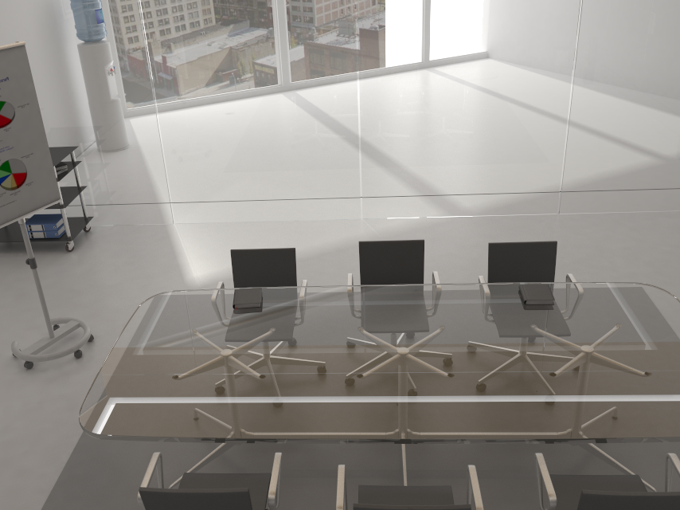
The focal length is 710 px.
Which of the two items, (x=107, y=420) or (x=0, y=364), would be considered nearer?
(x=107, y=420)

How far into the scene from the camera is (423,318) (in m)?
3.83

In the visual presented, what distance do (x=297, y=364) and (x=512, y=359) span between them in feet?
3.44

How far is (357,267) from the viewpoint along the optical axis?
6.01 metres

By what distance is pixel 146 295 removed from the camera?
18.7ft

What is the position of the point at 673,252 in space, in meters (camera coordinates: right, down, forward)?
(2.79, -0.02, 6.04)

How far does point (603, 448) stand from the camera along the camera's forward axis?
391 centimetres

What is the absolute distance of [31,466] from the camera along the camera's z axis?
3.92 metres

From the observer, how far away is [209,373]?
3.43 m

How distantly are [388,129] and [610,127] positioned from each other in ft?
6.50

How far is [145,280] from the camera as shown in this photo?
5.93 meters

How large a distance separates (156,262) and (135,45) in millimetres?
1946

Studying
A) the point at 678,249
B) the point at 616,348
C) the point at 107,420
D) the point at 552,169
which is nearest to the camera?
the point at 107,420

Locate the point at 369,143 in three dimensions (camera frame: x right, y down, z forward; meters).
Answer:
(0.28, -1.03, 6.61)

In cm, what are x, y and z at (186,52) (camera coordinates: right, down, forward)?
(-137, -180, 630)

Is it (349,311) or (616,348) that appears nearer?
(616,348)

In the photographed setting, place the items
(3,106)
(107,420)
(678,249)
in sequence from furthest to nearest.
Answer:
(678,249) → (3,106) → (107,420)

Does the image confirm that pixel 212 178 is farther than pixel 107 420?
Yes

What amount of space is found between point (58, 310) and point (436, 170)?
3.58 meters

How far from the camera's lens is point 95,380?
341cm

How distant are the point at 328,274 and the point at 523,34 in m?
2.65

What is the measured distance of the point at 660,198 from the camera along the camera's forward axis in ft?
22.2

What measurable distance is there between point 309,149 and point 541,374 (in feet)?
12.7
